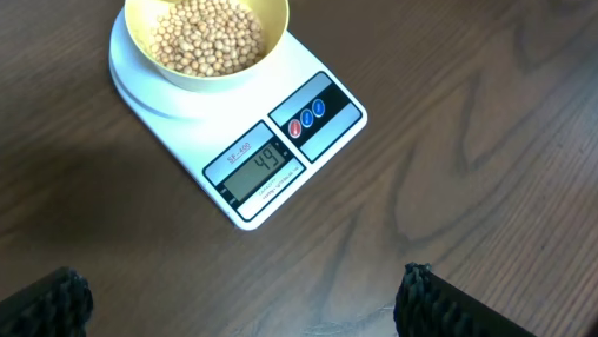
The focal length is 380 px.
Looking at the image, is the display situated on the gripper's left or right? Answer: Right, as far as I can tell.
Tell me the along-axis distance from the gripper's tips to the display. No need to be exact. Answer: About 0.21 metres along the axis.
